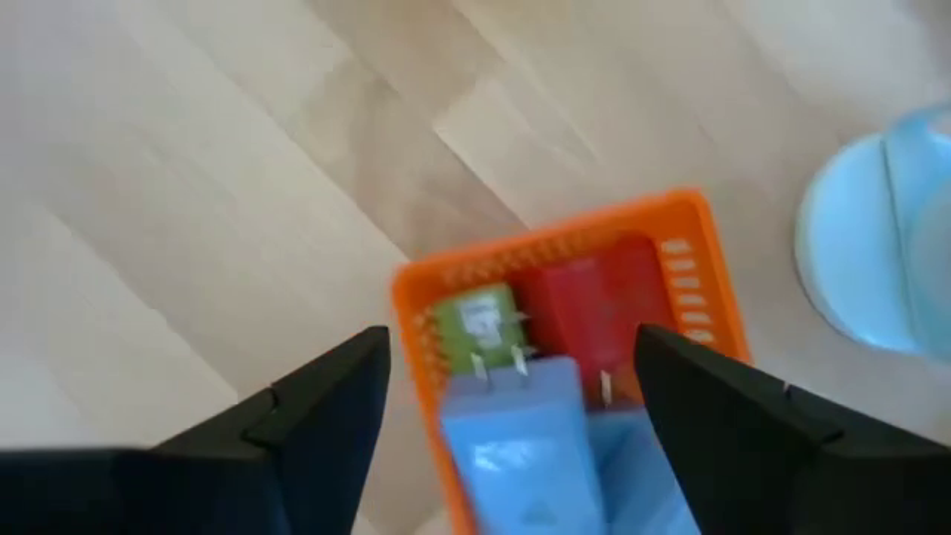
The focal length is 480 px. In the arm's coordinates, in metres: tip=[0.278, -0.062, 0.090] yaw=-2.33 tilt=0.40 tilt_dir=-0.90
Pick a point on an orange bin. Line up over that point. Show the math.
Orange bin: pixel (550, 254)
Spot straight below the gripper: (491, 321)
Error right in the picture ≈ 0.022 m
Error up in the picture ≈ 0.025 m
Picture right, in the arm's axes = (cos(yaw), sin(yaw)) = (cos(-2.33), sin(-2.33)) = (-0.688, -0.725)
Picture up, in the arm's axes = (-sin(yaw), cos(yaw)) = (0.725, -0.688)
Move = error right × picture right + error up × picture up = 0.022 × (-0.688, -0.725) + 0.025 × (0.725, -0.688) = (0.003, -0.033) m
Target = tip + move = (0.278, -0.062) + (0.003, -0.033) = (0.281, -0.095) m
Length of the move = √(0.003² + (-0.033)²) = 0.033 m
Lined up before the move (within 0.02 m)? 0.033 ≥ 0.02, so no
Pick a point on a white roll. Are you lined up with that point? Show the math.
White roll: pixel (878, 237)
Spot straight below the gripper: (491, 321)
Error right in the picture ≈ 0.179 m
Error up in the picture ≈ 0.035 m
Picture right, in the arm's axes = (cos(yaw), sin(yaw)) = (cos(-2.33), sin(-2.33)) = (-0.688, -0.725)
Picture up, in the arm's axes = (-sin(yaw), cos(yaw)) = (0.725, -0.688)
Move = error right × picture right + error up × picture up = 0.179 × (-0.688, -0.725) + 0.035 × (0.725, -0.688) = (-0.098, -0.154) m
Target = tip + move = (0.278, -0.062) + (-0.098, -0.154) = (0.180, -0.216) m
Length of the move = √((-0.098)² + (-0.154)²) = 0.183 m
Lined up (within 0.02 m)? 0.183 ≥ 0.02, so no
